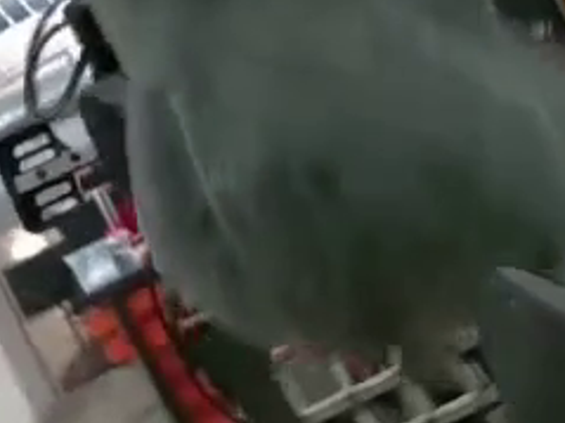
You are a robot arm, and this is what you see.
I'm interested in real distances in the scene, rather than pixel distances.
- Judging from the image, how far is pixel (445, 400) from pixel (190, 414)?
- 0.90 m
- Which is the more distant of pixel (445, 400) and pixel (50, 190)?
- pixel (445, 400)
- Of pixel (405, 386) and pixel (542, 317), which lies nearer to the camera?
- pixel (542, 317)
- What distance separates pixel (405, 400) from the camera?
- 2.49 m
